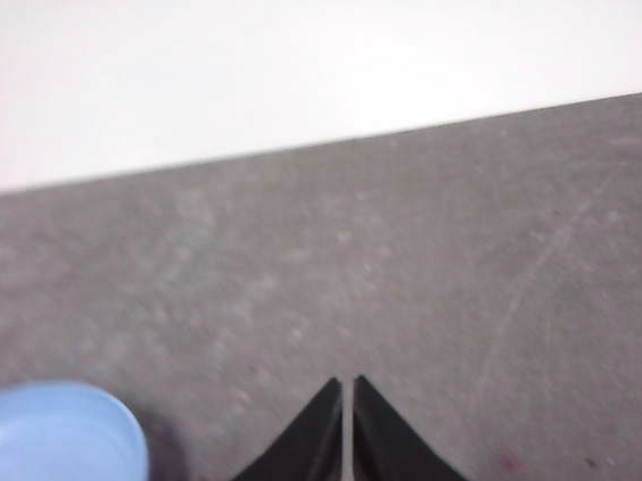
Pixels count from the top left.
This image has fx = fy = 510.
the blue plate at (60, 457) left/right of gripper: Left.
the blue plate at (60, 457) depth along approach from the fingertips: 13.6 centimeters.
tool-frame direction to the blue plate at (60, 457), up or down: Down.
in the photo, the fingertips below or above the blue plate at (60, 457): Above.
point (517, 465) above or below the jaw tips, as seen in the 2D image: Below.
